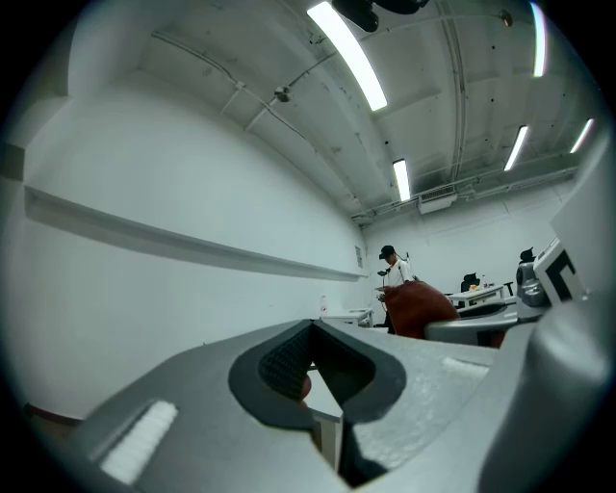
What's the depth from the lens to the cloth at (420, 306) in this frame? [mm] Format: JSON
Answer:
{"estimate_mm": 144}
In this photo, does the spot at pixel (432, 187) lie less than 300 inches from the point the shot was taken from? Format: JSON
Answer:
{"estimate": true}
